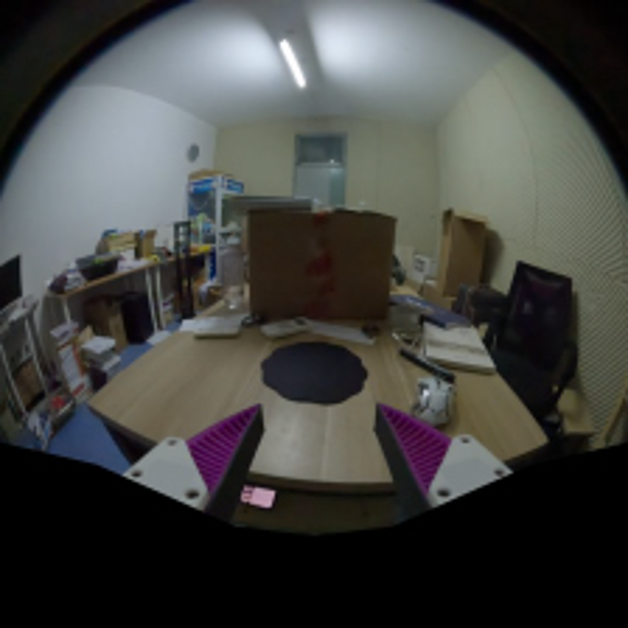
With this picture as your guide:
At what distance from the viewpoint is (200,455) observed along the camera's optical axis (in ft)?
0.28

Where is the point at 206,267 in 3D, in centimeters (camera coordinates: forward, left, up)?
(317.1, 152.1, 64.0)

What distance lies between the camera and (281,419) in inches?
12.82

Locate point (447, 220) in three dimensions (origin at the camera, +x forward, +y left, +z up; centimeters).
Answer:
(199.6, -128.2, 90.1)

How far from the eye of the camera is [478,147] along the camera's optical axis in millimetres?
1710

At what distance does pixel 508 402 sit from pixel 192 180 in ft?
13.76

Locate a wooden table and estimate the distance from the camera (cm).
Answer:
(323, 441), 28.7 cm

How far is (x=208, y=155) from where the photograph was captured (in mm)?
3375

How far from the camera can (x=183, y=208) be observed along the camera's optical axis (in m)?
3.09

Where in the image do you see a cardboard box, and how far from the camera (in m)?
(318, 264), 0.666 m

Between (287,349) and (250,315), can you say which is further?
(250,315)

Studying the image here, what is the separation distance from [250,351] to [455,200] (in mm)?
3347

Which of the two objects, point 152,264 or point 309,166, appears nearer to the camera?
point 152,264

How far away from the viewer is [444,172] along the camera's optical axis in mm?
2910

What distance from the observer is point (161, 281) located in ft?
8.32

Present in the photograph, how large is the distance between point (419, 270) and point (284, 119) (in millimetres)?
3436

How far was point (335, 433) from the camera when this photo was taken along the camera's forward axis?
301mm

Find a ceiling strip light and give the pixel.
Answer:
(292, 60)

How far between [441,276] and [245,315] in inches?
81.63
